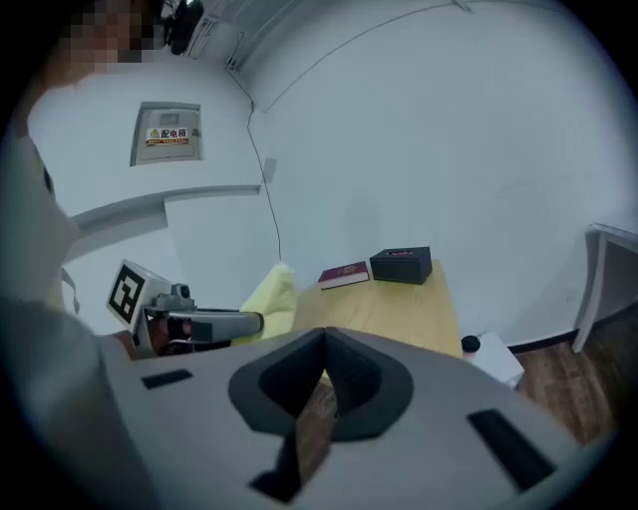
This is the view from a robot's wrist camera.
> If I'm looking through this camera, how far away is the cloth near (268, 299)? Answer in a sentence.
The distance between the lens and the cloth near (268, 299) is 17.0 centimetres.
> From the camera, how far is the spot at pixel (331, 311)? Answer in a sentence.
The image puts the spot at pixel (331, 311) at a depth of 48.2 centimetres.
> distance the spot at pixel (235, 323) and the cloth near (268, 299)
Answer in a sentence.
distance from the spot at pixel (235, 323) to the cloth near (268, 299) is roughly 4.6 centimetres
